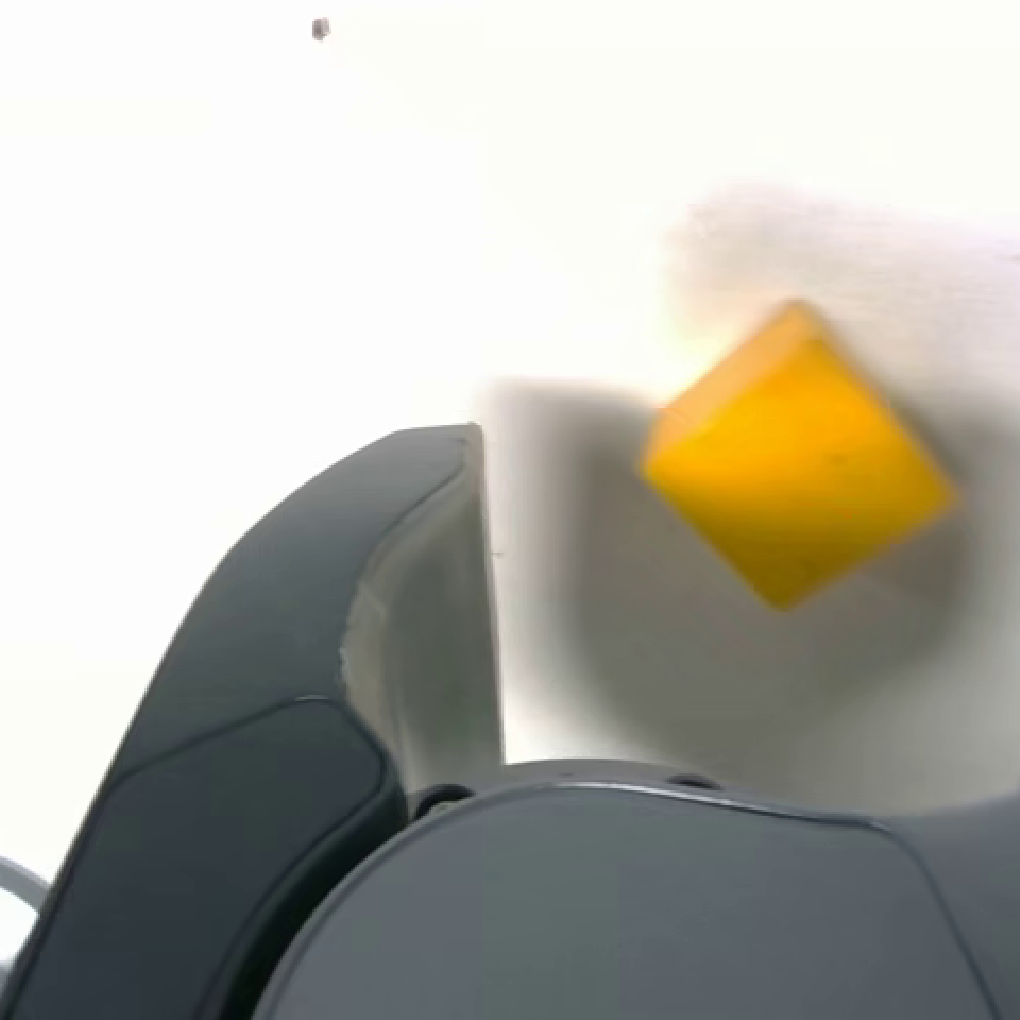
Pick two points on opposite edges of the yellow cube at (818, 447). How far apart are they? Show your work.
True size ≈ 4.0 cm
Edge pixels: (706, 538), (881, 396)
Size in pixels = √((881 - 706)² + (538 - 396)²) = 225 px
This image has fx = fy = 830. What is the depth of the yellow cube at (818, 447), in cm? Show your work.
Depth = focal length · true size / size in pixels = 830 · 4.0 / 225 = 14.8 cm
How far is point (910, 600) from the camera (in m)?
0.197
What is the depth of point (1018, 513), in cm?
18.3
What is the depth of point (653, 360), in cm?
19.1
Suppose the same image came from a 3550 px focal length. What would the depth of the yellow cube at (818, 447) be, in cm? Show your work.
Depth = focal length · true size / size in pixels = 3550 · 4.0 / 225 = 63.1 cm
